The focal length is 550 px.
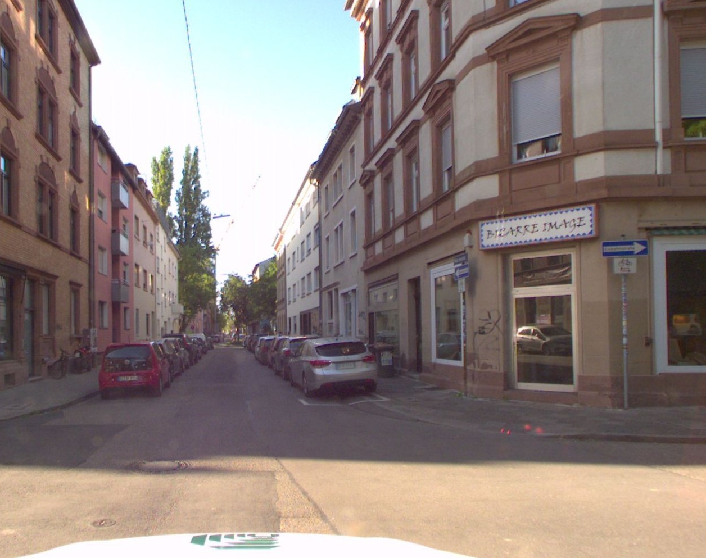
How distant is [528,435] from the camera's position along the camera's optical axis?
9.04 m

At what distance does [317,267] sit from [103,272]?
14.0 meters

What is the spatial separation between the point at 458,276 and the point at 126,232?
83.7ft

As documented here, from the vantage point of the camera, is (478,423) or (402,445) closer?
(402,445)

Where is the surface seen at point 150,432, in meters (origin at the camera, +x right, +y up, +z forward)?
(-3.15, -2.36, 7.90)

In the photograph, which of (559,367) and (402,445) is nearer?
(402,445)

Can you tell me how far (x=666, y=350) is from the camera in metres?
13.1

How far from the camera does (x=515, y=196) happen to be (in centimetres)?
1280

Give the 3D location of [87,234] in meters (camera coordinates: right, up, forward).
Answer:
(-11.97, 2.10, 22.86)

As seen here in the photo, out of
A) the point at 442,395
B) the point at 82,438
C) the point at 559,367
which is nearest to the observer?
the point at 82,438

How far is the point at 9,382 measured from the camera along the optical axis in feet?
45.0

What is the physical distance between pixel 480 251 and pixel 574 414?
13.1 ft

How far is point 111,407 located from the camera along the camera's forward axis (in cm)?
1096

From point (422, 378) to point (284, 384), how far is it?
13.6 ft

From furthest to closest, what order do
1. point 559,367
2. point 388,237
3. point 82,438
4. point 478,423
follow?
1. point 388,237
2. point 559,367
3. point 478,423
4. point 82,438

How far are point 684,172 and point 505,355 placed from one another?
459 centimetres

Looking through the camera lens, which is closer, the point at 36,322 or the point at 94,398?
the point at 94,398

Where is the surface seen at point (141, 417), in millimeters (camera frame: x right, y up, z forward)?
(-3993, -2575, 9522)

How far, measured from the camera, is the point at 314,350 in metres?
13.8

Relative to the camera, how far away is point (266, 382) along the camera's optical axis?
678 inches

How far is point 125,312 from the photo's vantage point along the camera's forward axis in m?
32.0

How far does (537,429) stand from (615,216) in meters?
4.57

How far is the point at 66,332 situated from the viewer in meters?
19.2
